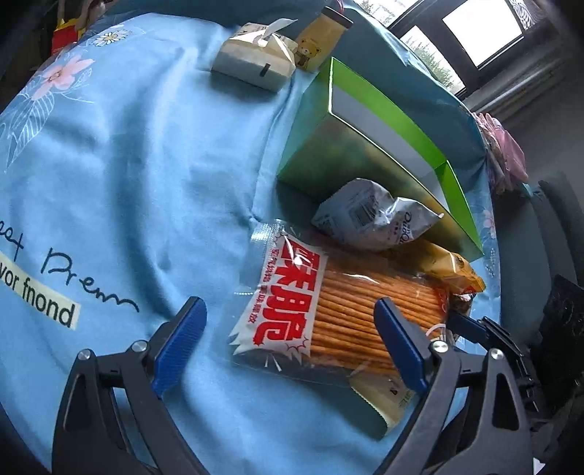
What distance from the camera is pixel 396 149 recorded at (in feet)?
1.090

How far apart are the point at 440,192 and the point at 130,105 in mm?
436

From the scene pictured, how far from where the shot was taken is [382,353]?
0.113m

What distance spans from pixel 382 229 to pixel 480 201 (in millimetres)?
768

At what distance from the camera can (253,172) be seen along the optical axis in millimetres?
166

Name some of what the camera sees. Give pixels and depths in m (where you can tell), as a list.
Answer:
- cream carton [256,62]: 0.192 m
- blue cloth [128,175]: 0.107 m
- bear label [318,44]

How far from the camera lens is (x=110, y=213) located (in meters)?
0.096

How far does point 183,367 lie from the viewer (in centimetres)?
7.6

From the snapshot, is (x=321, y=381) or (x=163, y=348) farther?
(x=321, y=381)

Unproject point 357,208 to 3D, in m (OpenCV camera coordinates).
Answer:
(0.039, -0.019, 0.133)

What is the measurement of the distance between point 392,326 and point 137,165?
16.9cm

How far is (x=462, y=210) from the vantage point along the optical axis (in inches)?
10.64

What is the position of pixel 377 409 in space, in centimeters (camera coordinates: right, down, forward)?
(5.8, 11.7, 11.2)

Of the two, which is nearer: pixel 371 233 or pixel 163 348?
pixel 163 348

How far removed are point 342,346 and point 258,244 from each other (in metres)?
0.081

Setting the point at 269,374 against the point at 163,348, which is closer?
the point at 163,348

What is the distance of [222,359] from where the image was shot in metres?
0.099

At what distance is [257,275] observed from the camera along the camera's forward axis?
13.4 cm
